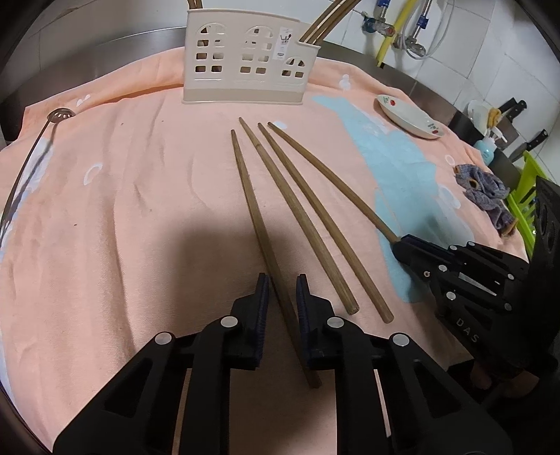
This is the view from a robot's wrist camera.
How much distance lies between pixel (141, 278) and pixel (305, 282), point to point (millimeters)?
98 millimeters.
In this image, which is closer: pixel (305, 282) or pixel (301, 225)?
Pixel (305, 282).
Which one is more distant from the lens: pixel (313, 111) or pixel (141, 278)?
Pixel (313, 111).
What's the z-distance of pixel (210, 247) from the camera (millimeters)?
132 millimeters.
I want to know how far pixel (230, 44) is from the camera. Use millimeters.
196 millimeters.
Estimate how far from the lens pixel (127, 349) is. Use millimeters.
81 millimeters.
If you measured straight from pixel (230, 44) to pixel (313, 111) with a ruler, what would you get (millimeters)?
165 millimeters.
